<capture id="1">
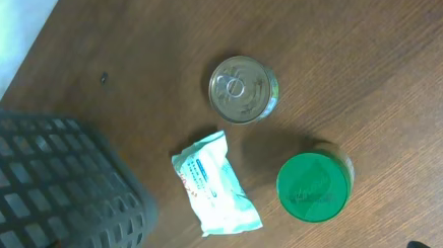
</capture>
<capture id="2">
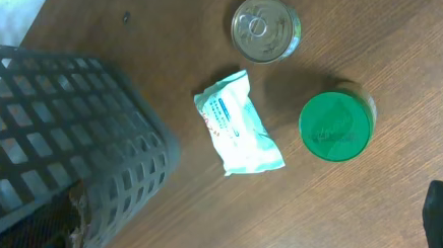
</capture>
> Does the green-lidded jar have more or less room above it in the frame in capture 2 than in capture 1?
Less
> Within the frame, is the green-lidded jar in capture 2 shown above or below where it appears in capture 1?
Above
